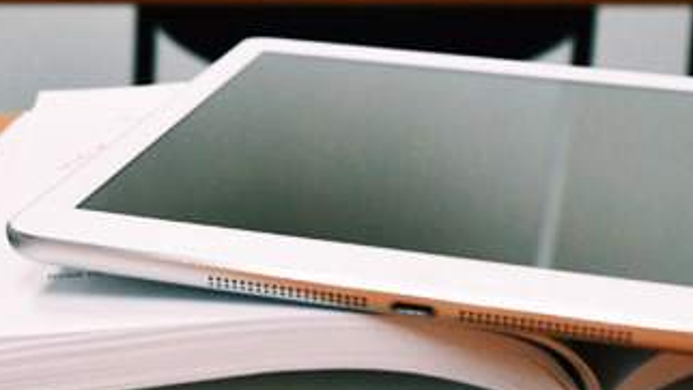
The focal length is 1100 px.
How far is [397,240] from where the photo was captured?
0.33 metres

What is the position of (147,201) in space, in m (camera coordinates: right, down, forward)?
(-0.06, 0.00, 0.34)

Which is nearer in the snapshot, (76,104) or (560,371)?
(560,371)

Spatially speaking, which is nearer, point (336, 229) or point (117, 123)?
point (336, 229)

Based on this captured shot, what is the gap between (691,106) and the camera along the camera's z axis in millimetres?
473

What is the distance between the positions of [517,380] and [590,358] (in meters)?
0.03

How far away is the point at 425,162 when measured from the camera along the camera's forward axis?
1.29ft

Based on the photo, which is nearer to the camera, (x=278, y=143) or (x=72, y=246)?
(x=72, y=246)

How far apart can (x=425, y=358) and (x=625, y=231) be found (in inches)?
2.9

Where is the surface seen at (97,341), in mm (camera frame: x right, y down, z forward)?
(-71, 42, 309)

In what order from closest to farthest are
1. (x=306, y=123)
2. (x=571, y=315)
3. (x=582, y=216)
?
(x=571, y=315) → (x=582, y=216) → (x=306, y=123)

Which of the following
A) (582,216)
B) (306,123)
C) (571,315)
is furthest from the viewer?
(306,123)

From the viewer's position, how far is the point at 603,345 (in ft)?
1.16

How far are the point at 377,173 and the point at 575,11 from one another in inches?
50.6

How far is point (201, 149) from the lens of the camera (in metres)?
0.39

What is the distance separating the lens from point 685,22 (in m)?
2.54

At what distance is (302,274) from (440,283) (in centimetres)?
4

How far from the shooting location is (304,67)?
1.62ft

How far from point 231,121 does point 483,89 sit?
12cm

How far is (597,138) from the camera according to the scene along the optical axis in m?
0.43

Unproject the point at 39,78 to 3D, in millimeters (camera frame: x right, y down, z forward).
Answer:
(-652, -248, 2286)

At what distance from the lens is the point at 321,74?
486 millimetres

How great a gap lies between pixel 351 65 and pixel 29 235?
214 millimetres
